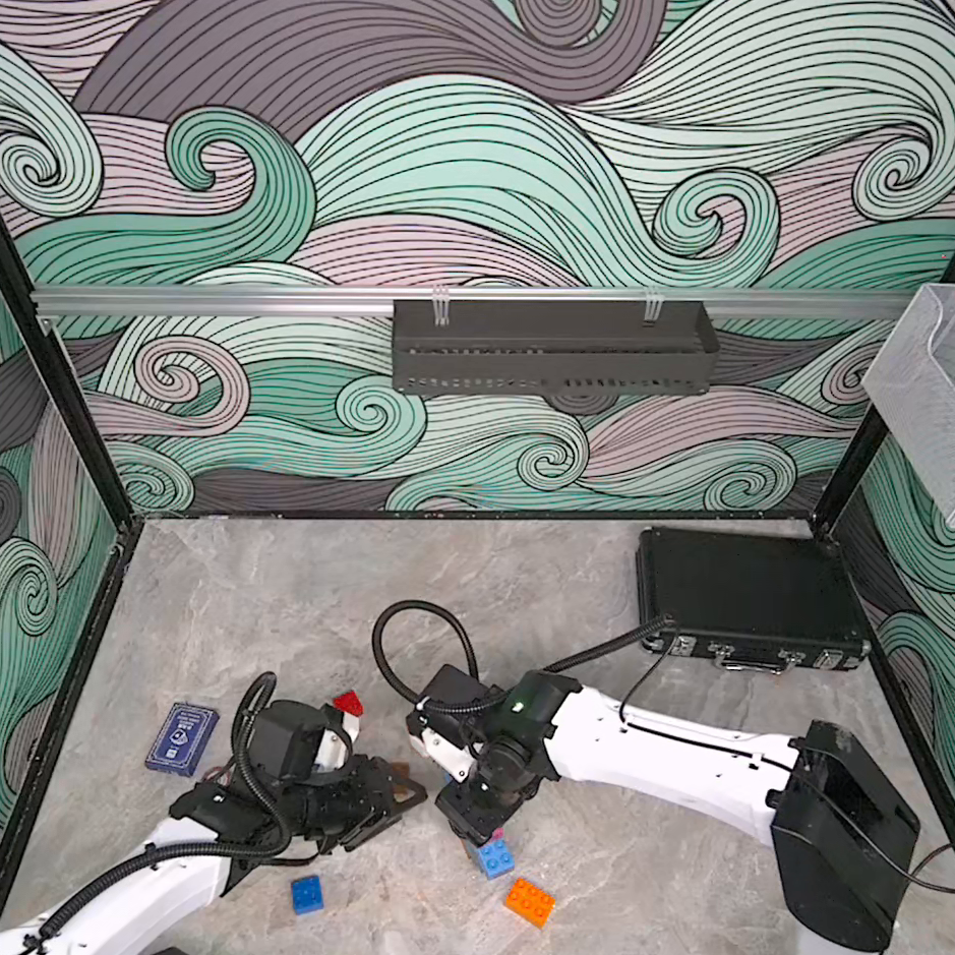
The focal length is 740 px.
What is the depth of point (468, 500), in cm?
127.2
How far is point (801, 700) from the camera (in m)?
1.01
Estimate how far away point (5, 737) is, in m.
0.96
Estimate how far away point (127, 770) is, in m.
0.95
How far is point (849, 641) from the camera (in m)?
1.00
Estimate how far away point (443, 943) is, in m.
0.82
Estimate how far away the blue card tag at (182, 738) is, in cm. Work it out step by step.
Actual span ≈ 9.4 cm
Edges: (168, 773), (195, 703)
Span in the image = sqrt((195 - 168)^2 + (773 - 703)^2) = 75 px
Distance from the camera = focal length * actual span / span in the image = 740 * 9.4 / 75 = 92.7 cm
